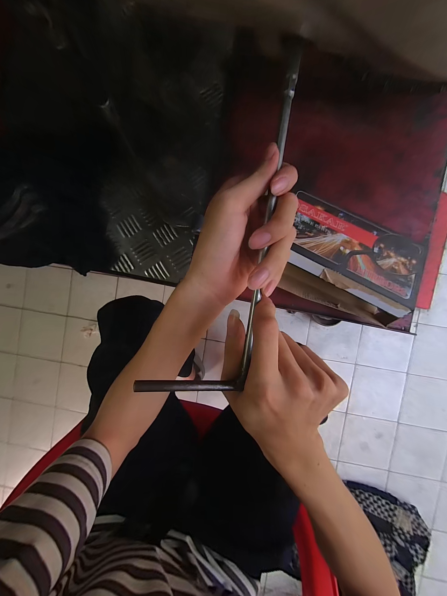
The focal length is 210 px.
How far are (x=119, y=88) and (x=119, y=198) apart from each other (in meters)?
0.171

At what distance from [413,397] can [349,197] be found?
0.930 m

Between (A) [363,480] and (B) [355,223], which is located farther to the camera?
(A) [363,480]

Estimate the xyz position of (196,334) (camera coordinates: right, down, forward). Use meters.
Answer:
(-0.029, 0.038, 0.216)

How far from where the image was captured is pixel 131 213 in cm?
37.3

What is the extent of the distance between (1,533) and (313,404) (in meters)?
0.256

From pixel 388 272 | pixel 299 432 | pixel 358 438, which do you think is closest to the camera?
pixel 299 432

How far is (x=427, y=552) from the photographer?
84.6 cm

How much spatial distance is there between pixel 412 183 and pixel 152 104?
0.463 meters

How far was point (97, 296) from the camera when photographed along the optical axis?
876 millimetres

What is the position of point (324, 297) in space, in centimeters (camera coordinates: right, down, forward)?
(16.1, -0.1, 32.9)

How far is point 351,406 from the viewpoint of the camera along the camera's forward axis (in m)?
0.848

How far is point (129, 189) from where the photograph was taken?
1.216 ft

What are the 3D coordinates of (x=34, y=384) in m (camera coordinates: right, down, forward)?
(-0.834, 0.384, 0.915)

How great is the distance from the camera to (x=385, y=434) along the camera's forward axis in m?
0.839

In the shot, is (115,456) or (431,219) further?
(431,219)

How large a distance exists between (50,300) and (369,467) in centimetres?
149.6

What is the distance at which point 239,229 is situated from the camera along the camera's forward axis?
0.153 m

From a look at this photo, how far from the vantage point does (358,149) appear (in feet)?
1.129

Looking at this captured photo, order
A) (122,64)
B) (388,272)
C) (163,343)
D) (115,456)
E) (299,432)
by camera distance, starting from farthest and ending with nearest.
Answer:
(122,64) → (388,272) → (115,456) → (163,343) → (299,432)

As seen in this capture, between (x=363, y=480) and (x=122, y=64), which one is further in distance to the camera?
(x=363, y=480)

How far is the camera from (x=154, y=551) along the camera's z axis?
9.37 inches

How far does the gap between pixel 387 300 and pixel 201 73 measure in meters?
0.470
